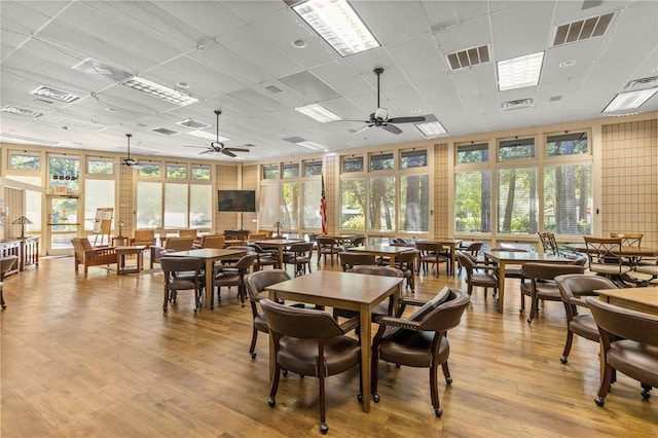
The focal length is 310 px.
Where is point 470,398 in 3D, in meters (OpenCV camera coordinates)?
(1.10, 1.39, 2.41)

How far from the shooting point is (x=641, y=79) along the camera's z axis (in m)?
5.28

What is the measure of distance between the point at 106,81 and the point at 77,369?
15.7 ft

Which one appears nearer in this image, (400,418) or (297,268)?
(400,418)

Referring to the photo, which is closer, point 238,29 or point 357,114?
point 238,29

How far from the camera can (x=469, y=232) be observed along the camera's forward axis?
29.9ft

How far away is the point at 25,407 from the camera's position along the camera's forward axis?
7.45 feet

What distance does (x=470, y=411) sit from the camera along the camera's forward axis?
2.24 metres

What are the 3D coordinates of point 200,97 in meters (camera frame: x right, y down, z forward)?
(-2.51, -2.38, 6.08)

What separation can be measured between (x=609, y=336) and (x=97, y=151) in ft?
45.6

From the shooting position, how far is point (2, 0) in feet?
10.8

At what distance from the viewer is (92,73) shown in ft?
16.4

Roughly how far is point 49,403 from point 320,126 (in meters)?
7.21

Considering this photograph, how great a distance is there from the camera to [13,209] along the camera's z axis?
25.8 ft

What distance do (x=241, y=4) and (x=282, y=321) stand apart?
11.1 feet

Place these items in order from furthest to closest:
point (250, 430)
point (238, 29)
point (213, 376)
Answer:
point (238, 29) → point (213, 376) → point (250, 430)

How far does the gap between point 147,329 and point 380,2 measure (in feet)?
15.4

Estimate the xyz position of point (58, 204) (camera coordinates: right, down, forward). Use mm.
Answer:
(-9277, -510, 10641)

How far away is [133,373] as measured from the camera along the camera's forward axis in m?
2.77

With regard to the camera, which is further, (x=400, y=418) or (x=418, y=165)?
(x=418, y=165)

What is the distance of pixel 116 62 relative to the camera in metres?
4.66

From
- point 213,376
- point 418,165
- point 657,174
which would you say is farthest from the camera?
point 418,165

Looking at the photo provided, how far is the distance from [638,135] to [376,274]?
7879mm
